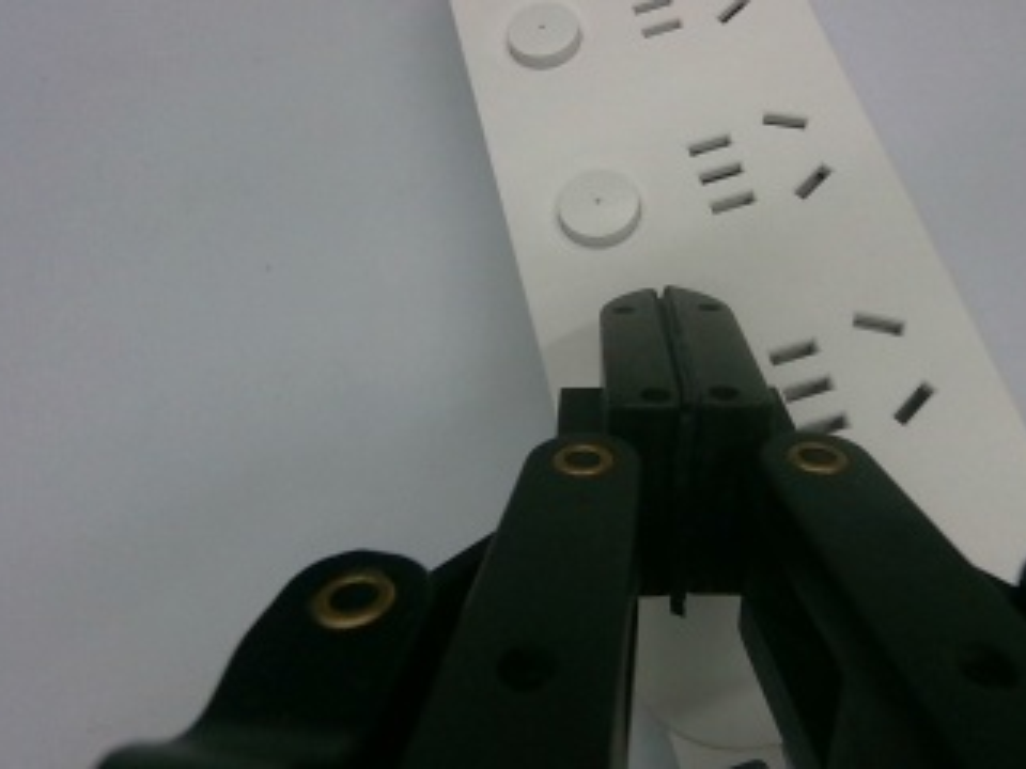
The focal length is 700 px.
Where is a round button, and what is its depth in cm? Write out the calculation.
Pixel: (601, 206)
Endpoints: (556, 208), (639, 208)
Span in pixels = 639 - 556 = 83 px
Actual span ≈ 1.5 cm
Depth = focal length · actual span / span in pixels = 700 · 1.5 / 83 = 12.7 cm
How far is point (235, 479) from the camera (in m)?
0.149
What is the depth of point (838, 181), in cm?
12.4
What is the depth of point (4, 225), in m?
0.181
